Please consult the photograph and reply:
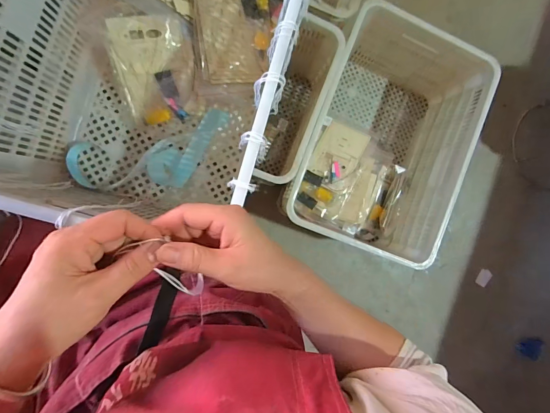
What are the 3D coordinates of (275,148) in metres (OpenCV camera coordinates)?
(0.004, -0.195, 1.057)

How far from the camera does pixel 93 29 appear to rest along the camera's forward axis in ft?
2.19

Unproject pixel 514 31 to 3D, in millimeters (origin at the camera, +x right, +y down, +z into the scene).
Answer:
(927, -676, 1131)

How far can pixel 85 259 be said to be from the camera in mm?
255

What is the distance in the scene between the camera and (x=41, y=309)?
23.5 centimetres

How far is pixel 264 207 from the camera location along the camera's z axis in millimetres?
1091

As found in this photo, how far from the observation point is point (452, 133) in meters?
0.90

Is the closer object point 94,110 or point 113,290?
point 113,290

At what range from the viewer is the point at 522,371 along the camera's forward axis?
122.6 cm

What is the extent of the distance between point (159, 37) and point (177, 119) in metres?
0.17

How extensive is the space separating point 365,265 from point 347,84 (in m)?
0.64

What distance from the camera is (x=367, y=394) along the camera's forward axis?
0.25 m

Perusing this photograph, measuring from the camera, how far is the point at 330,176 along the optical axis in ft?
3.04

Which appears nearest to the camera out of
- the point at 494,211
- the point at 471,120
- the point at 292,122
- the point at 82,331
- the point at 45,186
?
the point at 82,331

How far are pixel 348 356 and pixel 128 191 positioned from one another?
1.966 ft

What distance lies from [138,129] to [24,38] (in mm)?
244

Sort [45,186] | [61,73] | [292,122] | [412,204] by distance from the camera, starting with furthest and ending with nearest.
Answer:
[292,122] > [412,204] > [61,73] > [45,186]

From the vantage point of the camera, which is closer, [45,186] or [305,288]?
[305,288]

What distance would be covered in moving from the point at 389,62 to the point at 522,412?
147.7 cm

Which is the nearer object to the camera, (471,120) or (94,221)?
(94,221)

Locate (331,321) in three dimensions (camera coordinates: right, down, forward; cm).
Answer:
(6.2, 12.3, 34.0)

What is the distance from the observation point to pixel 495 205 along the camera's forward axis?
1.25 meters

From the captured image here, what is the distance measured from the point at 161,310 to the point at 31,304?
0.20 m
